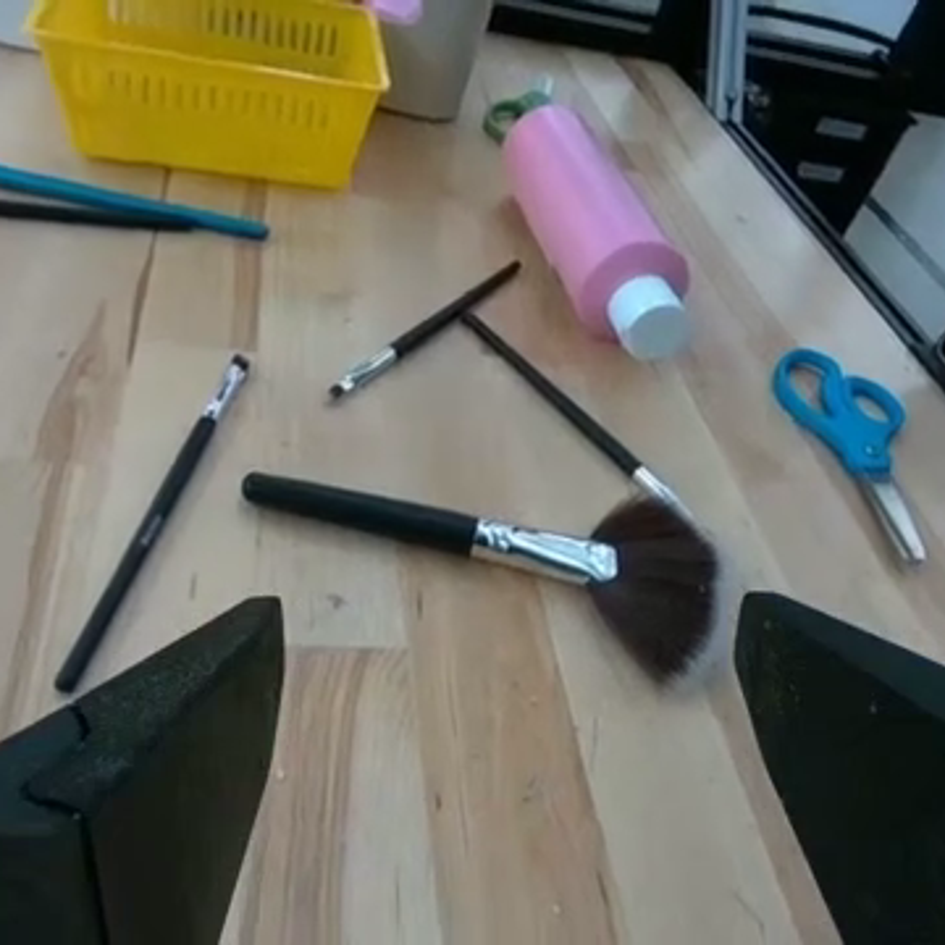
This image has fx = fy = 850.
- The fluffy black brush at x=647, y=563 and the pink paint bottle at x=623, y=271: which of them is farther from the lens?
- The pink paint bottle.
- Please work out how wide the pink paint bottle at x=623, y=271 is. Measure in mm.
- ~45 mm.
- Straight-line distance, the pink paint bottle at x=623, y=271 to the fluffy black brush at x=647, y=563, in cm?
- ~13.4 cm.
